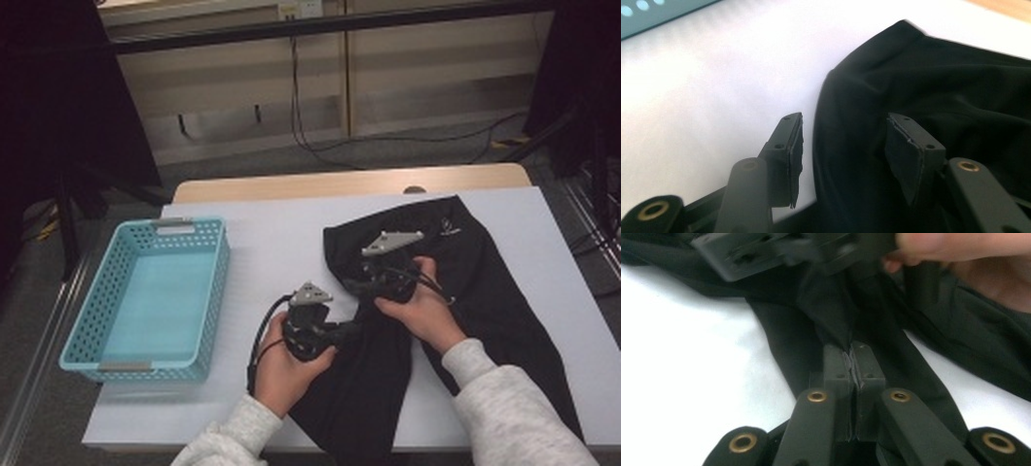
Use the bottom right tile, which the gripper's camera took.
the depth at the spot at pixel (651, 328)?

12.8 centimeters

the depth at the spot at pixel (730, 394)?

12.5 centimeters

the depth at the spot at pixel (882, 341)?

16.7 centimeters

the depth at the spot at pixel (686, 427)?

11.0 centimeters

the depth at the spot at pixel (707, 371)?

12.7 centimeters

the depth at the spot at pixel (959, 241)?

7.8 centimeters

